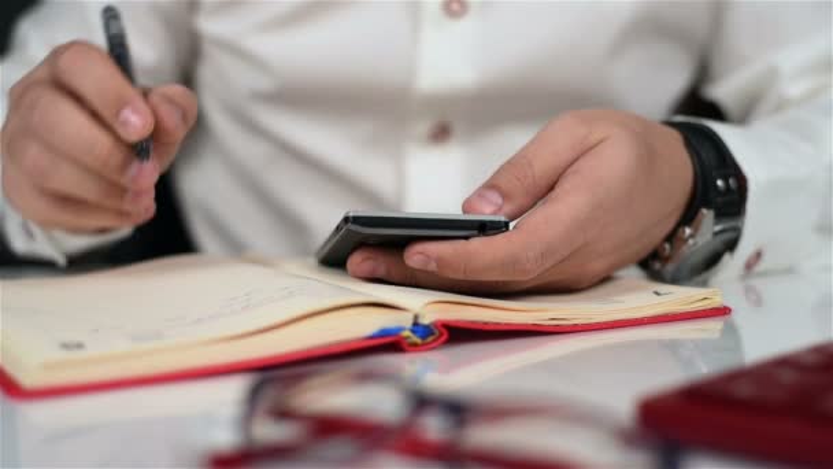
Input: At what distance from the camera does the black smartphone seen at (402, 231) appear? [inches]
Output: It's about 18.5 in away.
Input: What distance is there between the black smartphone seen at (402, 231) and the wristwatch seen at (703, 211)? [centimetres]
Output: Estimated: 17.3 cm.
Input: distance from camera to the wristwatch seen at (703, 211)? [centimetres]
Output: I'd estimate 58.5 cm.
